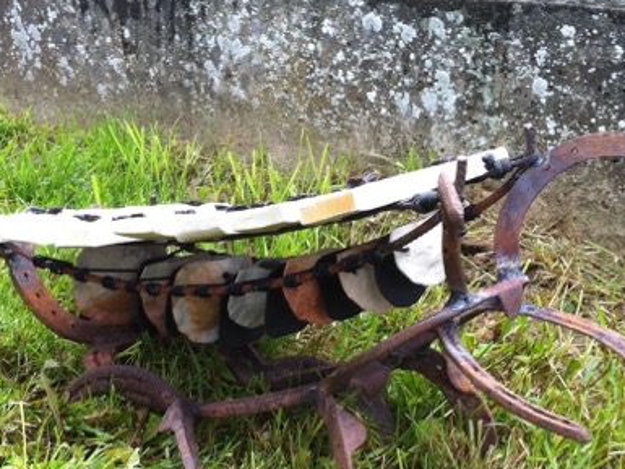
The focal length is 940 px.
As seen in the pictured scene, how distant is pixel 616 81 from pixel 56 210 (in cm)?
140

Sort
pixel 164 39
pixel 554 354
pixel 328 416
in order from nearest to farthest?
pixel 328 416 → pixel 554 354 → pixel 164 39

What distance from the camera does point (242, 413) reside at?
188 cm

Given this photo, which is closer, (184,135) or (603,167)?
(603,167)

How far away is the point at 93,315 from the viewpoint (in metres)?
2.08

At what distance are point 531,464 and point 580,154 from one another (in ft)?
2.04

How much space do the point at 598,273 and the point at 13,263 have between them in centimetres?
146

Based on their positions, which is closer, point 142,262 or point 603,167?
point 142,262

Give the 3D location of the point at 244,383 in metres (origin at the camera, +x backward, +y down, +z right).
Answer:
(-2.06, 0.33, -0.15)

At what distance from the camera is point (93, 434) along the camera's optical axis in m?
2.03

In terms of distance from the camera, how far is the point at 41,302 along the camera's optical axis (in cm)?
206

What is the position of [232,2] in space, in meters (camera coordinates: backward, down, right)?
(-3.06, -0.74, -0.26)

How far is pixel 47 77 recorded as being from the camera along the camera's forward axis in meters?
3.60

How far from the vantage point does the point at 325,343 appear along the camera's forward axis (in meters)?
2.21

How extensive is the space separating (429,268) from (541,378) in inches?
25.2

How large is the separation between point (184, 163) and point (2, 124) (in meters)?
0.90

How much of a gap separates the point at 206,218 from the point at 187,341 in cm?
60

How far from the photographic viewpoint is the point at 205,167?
310cm

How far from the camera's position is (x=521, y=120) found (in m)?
2.57

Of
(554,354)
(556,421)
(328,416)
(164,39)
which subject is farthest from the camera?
(164,39)

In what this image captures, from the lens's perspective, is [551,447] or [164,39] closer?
[551,447]

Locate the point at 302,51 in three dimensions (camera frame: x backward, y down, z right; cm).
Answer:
(-293, -56, -3)

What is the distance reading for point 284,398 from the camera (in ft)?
6.06
